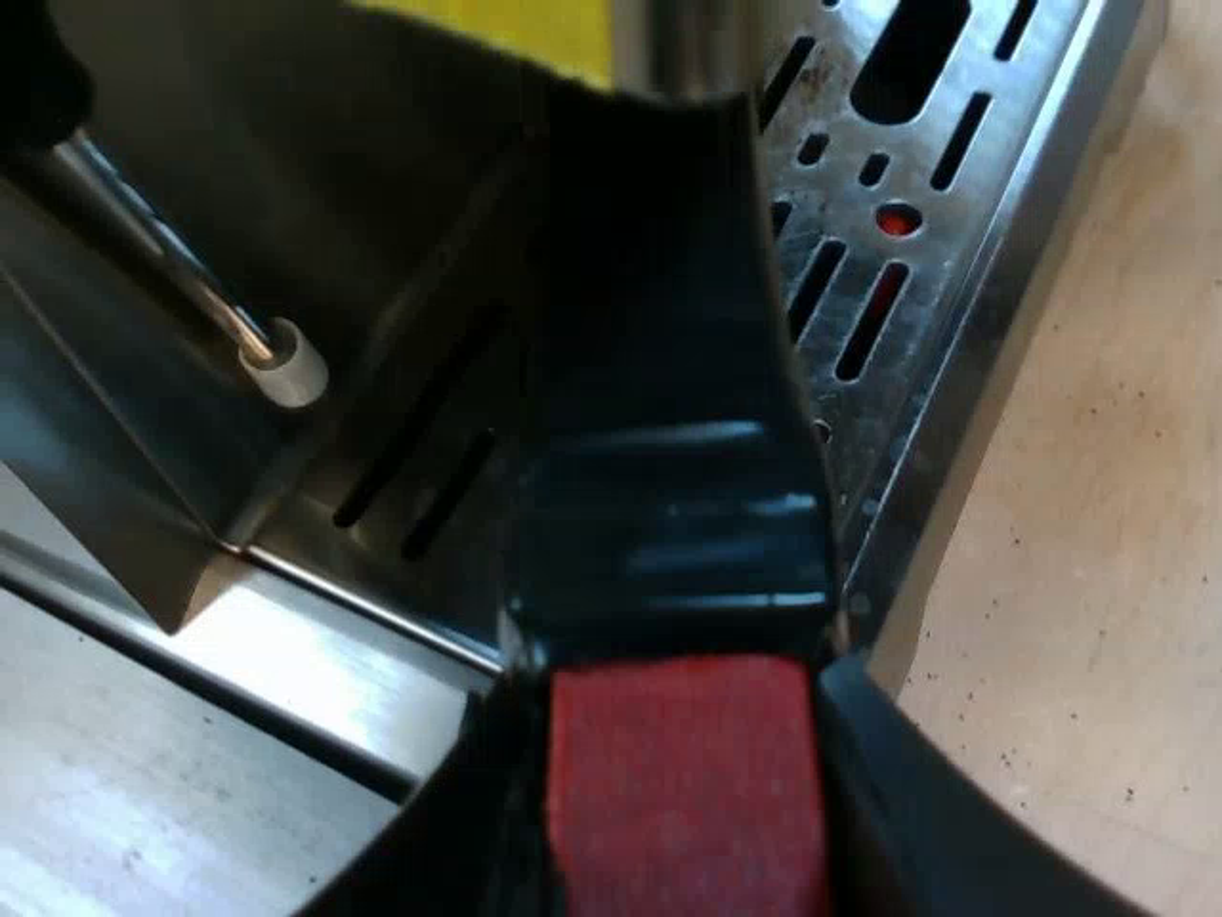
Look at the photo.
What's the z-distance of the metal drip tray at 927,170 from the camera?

0.282 m

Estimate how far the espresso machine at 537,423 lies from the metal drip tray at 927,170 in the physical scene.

0.220 m

